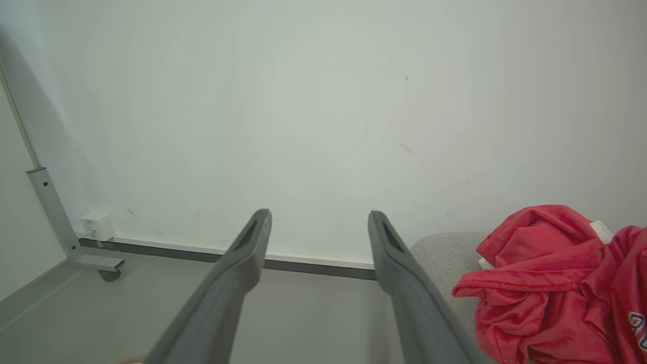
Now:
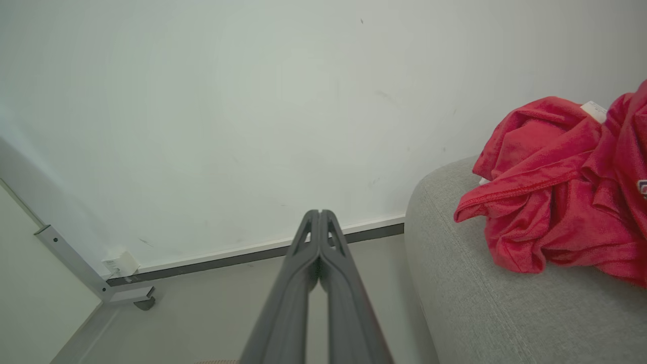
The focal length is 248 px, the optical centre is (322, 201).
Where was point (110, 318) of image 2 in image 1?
[68, 278]
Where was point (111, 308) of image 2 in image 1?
[73, 269]
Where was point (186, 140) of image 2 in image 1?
[209, 130]
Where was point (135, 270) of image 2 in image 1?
[111, 237]
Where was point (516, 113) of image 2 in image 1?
[532, 211]
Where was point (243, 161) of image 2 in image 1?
[257, 166]
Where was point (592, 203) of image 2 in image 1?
[584, 319]
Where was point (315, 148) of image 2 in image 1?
[329, 176]
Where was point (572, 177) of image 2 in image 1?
[570, 289]
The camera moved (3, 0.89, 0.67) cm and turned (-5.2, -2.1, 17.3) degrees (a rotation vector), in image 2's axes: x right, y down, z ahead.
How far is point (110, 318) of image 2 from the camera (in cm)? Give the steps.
Same point in image 1: (68, 278)
Lens distortion: too large to triangulate
Estimated depth: about 82.6 cm
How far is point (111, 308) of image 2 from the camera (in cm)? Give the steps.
Same point in image 1: (73, 269)
Lens distortion: too large to triangulate
Estimated depth: about 83.1 cm
